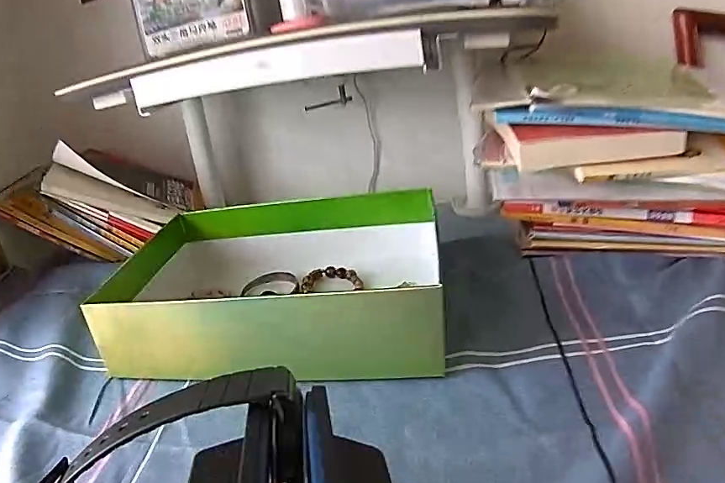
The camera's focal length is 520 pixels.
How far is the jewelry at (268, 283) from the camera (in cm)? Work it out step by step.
True span ≈ 5.2 cm
Edge pixels: (246, 284), (298, 282)
Span in pixels = √((298 - 246)² + (284 - 282)²) = 52 px
Distance from the camera = focal length · true span / span in pixels = 520 · 5.2 / 52 = 52.0 cm
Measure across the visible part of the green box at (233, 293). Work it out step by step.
True span ≈ 31.1 cm
Edge pixels: (86, 301), (439, 282)
Span in pixels = √((439 - 86)² + (301 - 282)²) = 354 px
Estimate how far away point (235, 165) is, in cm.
72.0
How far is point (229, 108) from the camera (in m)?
0.69
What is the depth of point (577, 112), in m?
0.37
